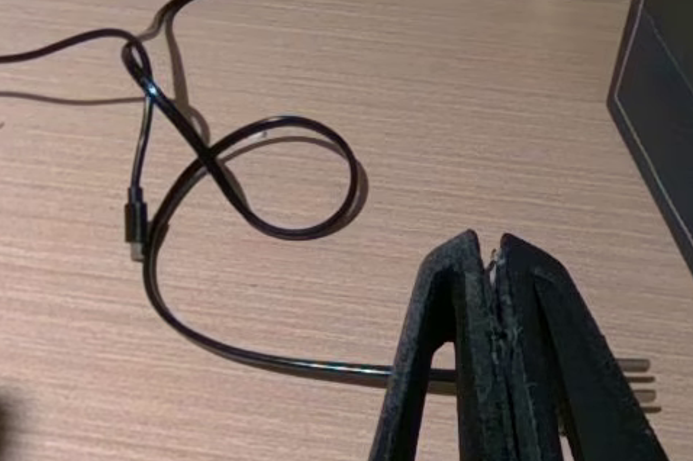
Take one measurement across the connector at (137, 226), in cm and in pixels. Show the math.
Actual span ≈ 3.0 cm
Endpoints: (137, 189), (137, 261)
Apparent span = 261 - 189 = 72 px
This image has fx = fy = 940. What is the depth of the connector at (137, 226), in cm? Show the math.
Distance = focal length * actual span / apparent span = 940 * 3.0 / 72 = 39.2 cm
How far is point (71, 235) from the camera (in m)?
0.39
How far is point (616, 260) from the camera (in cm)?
39.2
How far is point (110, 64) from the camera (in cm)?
46.4
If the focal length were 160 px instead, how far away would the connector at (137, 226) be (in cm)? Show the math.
Distance = focal length * actual span / apparent span = 160 * 3.0 / 72 = 6.7 cm
